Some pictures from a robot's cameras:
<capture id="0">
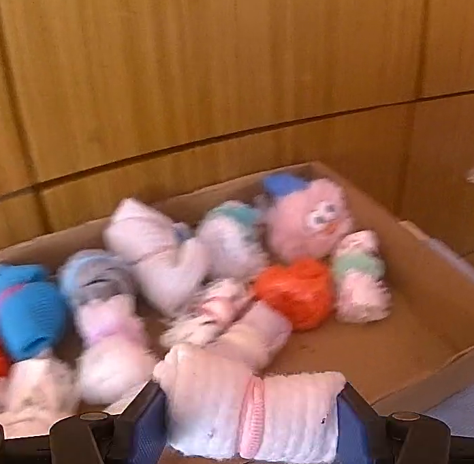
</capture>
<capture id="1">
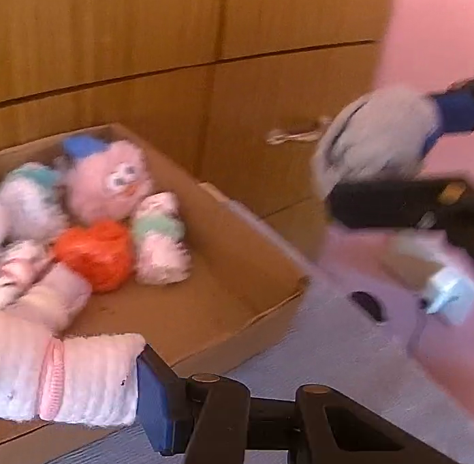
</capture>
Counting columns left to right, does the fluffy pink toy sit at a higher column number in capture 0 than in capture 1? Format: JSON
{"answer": "yes"}
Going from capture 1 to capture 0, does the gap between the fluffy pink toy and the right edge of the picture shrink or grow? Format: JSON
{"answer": "shrink"}
